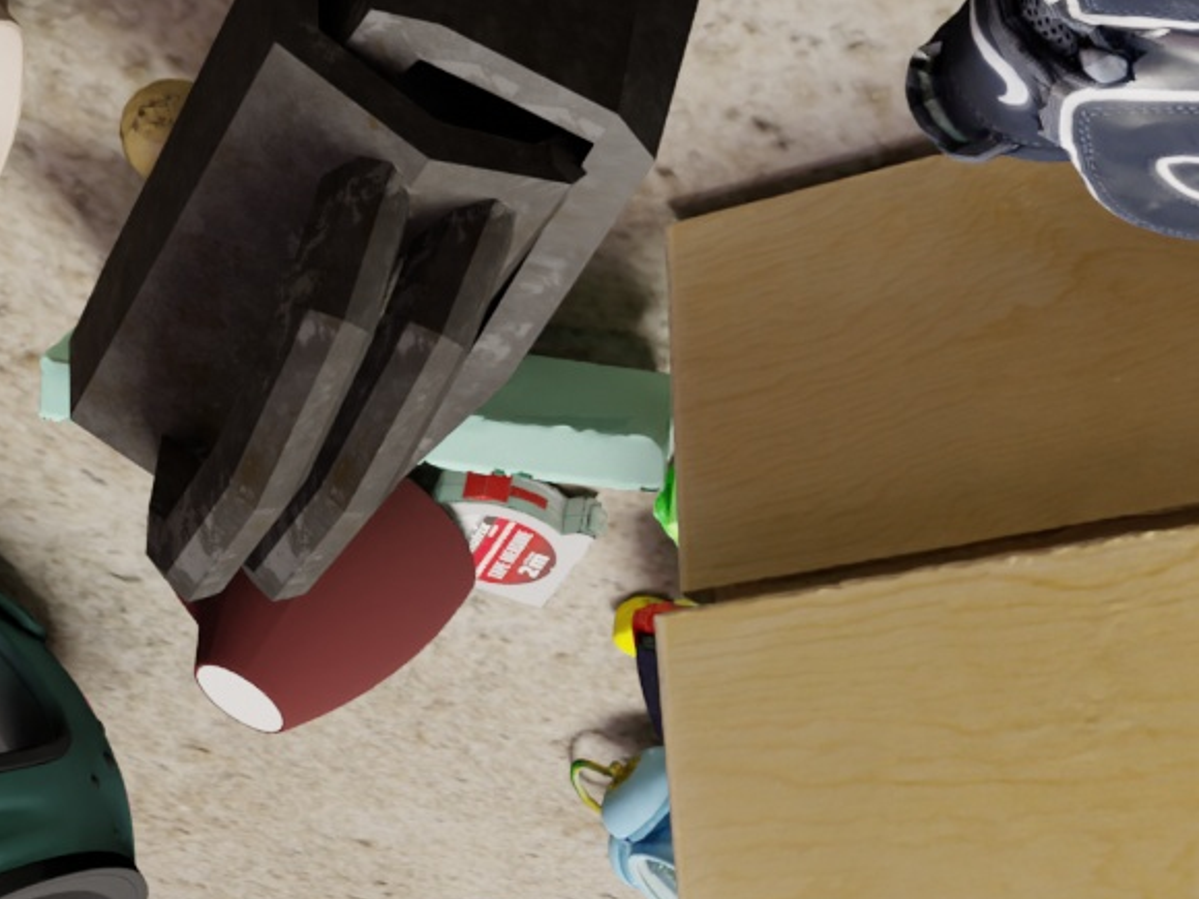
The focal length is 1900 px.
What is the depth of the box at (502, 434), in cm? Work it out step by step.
Edge pixels: (44, 355), (671, 435)
Actual size ≈ 20.7 cm
Apparent size = √((671 - 44)² + (435 - 355)²) = 632 px
Distance = focal length × actual size / apparent size = 1900 × 20.7 / 632 = 62.2 cm
